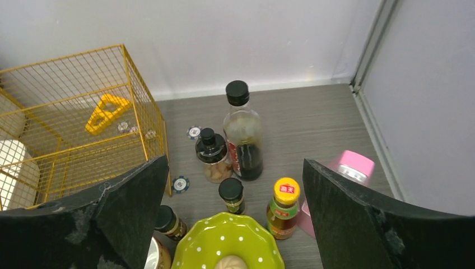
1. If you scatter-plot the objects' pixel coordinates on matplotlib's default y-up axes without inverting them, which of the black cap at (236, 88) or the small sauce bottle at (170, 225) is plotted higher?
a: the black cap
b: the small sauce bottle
b
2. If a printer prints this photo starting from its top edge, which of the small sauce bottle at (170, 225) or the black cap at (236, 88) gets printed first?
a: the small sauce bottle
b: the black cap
b
